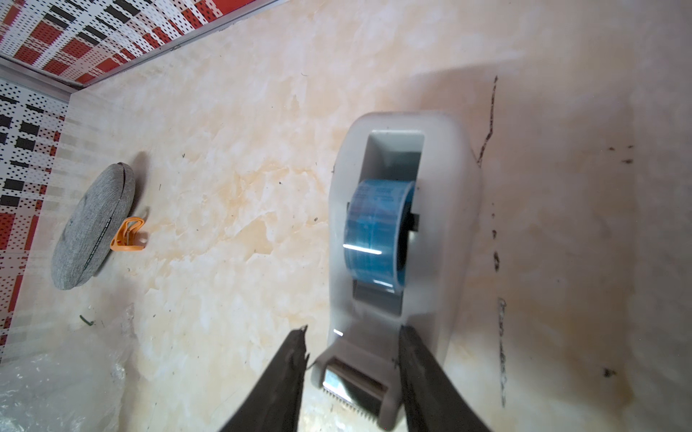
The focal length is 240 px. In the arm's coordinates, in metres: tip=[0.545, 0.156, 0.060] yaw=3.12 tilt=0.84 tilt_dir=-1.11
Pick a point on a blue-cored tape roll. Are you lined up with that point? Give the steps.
Blue-cored tape roll: pixel (380, 201)
Going straight down, the gripper lands at: (363, 343)
Offset right in the image ≈ 0.020 m
Offset up in the image ≈ 0.049 m
Image right, in the arm's axes = (cos(yaw), sin(yaw)) = (cos(3.12), sin(3.12)) = (-1.000, 0.022)
Image up, in the arm's axes = (-sin(yaw), cos(yaw)) = (-0.022, -1.000)
Move = offset right * image right + offset up * image up = 0.020 * (-1.000, 0.022) + 0.049 * (-0.022, -1.000) = (-0.021, -0.049) m
New position = tip + move = (0.545, 0.156) + (-0.021, -0.049) = (0.524, 0.107) m
Length of the move = sqrt((-0.021)^2 + (-0.049)^2) = 0.053 m
Lined up (within 0.02 m)? 0.053 >= 0.02, so no
